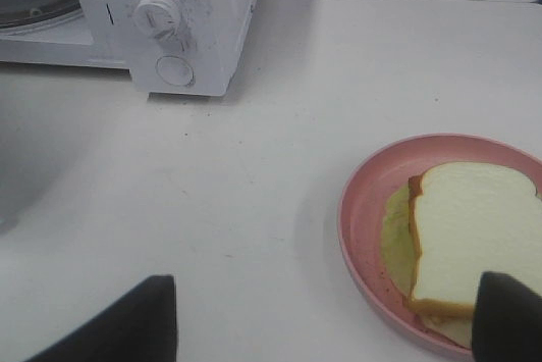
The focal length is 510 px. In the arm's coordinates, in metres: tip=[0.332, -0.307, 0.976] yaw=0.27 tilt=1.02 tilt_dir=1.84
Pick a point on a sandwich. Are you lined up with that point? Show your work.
Sandwich: at (479, 244)
Spot straight below the gripper: below the picture
Error right in the picture ≈ 0.120 m
Error up in the picture ≈ 0.137 m
Picture right, in the arm's axes = (cos(yaw), sin(yaw)) = (cos(0.27), sin(0.27)) = (0.964, 0.267)
Picture up, in the arm's axes = (-sin(yaw), cos(yaw)) = (-0.267, 0.964)
Move = error right × picture right + error up × picture up = 0.120 × (0.964, 0.267) + 0.137 × (-0.267, 0.964) = (0.079, 0.164) m
Goal = tip + move = (0.332, -0.307) + (0.079, 0.164) = (0.411, -0.143) m
Length of the move = √(0.079² + 0.164²) = 0.182 m
Lined up (within 0.02 m)? 0.182 ≥ 0.02, so no
